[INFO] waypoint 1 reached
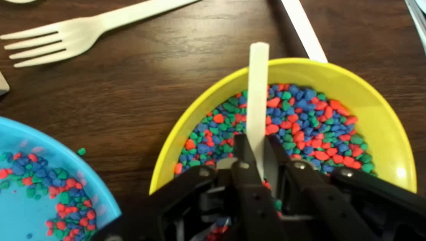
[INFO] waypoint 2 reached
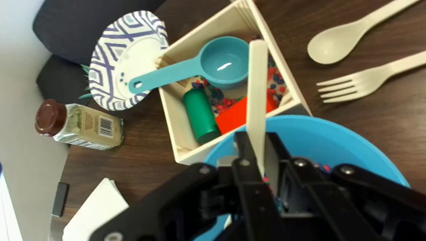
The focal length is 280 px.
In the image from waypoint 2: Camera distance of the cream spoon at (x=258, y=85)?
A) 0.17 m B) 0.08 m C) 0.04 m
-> A
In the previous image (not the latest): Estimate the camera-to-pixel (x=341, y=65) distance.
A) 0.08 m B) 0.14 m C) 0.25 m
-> C
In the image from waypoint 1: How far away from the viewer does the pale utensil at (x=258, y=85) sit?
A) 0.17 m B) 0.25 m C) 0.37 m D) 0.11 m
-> A
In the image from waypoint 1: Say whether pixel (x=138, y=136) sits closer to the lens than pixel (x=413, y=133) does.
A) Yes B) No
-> A
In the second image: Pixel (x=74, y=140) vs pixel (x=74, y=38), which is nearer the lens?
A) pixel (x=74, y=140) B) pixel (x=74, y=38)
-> A
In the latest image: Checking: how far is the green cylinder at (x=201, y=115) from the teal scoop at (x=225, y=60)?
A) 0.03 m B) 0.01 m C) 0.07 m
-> C
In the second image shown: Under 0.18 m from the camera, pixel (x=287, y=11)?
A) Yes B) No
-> B
